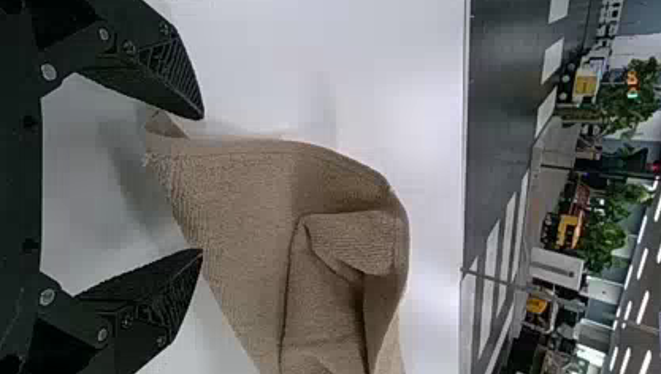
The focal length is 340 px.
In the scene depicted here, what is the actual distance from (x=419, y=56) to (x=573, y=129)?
10.019 meters

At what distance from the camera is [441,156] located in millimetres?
515

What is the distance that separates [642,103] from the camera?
6906mm

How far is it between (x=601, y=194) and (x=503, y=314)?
747.2 cm

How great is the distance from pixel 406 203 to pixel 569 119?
8.584 metres

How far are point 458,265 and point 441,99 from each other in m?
0.349

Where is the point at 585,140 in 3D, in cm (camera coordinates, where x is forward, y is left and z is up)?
(883.1, -662.5, 121.7)

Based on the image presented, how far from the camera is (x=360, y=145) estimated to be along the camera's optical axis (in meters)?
0.359

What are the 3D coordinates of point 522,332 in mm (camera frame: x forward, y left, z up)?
(8175, -4583, -3469)

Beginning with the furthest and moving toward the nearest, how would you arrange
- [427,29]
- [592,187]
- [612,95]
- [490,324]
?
[592,187]
[612,95]
[490,324]
[427,29]

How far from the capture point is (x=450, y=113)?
512mm

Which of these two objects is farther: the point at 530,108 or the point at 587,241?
the point at 587,241

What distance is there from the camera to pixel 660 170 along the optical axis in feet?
16.734

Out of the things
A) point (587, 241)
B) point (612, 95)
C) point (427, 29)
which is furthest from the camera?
point (587, 241)

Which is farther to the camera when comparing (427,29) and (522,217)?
(522,217)

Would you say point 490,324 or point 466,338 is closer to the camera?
point 466,338

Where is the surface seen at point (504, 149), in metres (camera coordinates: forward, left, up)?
(4.409, -2.248, 0.482)

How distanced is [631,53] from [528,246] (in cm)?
819.3

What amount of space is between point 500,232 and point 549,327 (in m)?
4.609

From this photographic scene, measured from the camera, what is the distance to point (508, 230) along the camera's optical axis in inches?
207.11

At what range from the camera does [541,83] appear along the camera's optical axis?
563.2cm

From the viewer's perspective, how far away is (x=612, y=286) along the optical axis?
10.866m

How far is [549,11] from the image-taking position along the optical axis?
5.207 m
